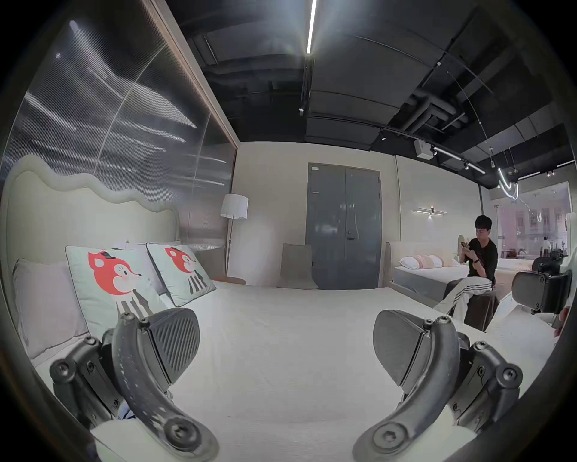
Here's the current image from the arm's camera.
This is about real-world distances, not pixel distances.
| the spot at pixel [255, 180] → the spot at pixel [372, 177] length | 225.1 cm |
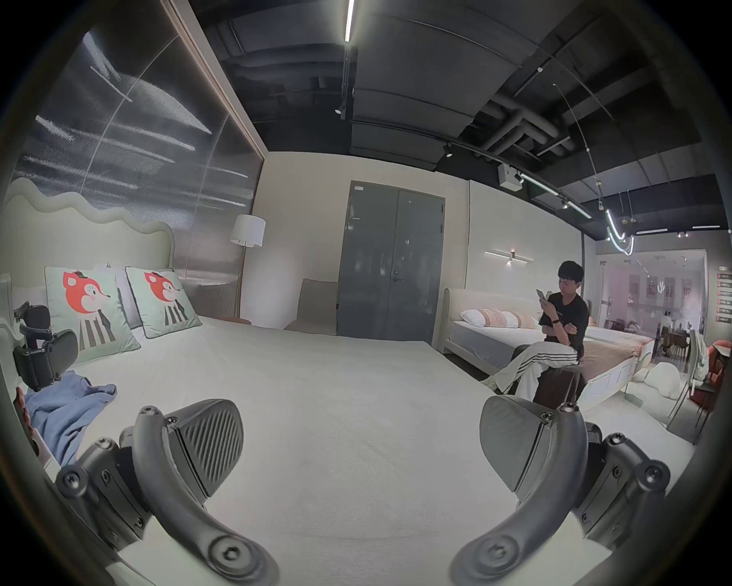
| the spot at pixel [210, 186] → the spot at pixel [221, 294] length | 124.4 cm |
